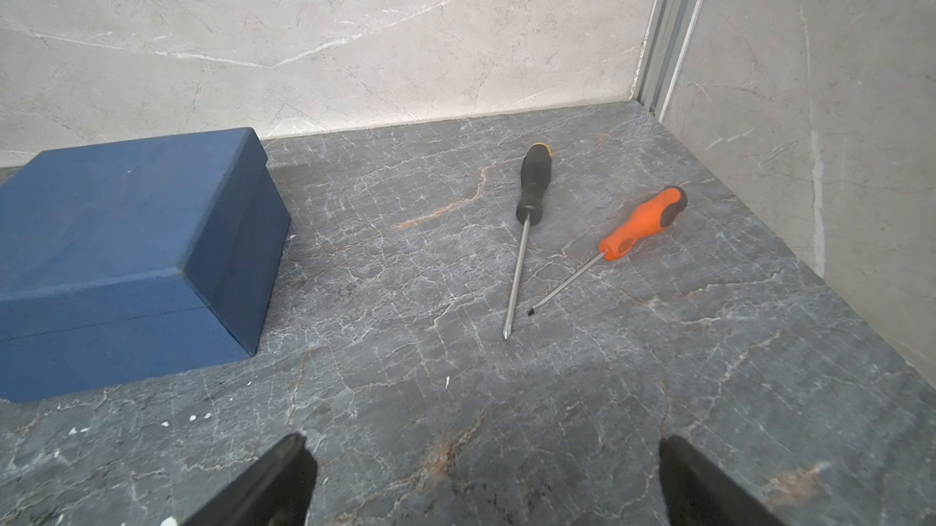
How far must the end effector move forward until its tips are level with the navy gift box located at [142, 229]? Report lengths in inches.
4.2 in
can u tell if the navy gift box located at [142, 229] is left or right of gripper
left
